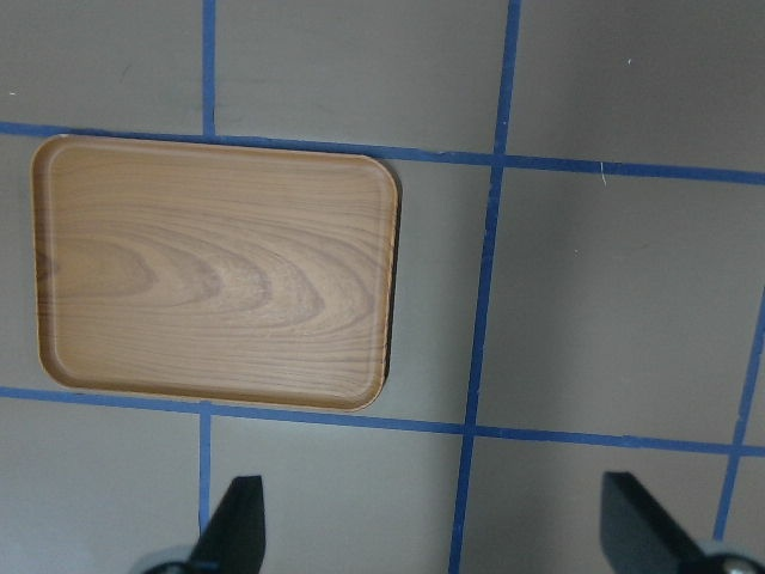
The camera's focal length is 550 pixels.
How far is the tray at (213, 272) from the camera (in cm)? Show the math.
Physical span ~ 31.2 cm
Edges: (37, 259), (391, 285)
Apparent span = sqrt((391 - 37)**2 + (285 - 259)**2) = 355 px
Depth = focal length * physical span / apparent span = 550 * 31.2 / 355 = 48.3 cm
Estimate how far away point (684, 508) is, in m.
0.514
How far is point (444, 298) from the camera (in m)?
0.484
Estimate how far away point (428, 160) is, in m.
0.462
